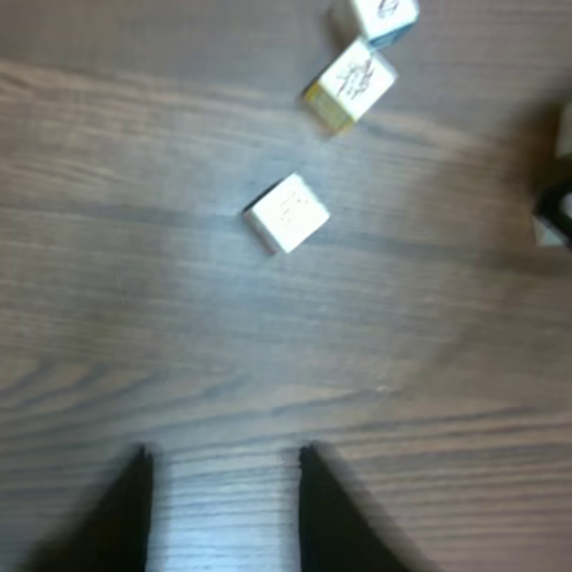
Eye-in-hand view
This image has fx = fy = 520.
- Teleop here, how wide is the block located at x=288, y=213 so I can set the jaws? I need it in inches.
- 1.3 in
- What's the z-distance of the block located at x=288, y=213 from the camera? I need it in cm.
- 26.6 cm
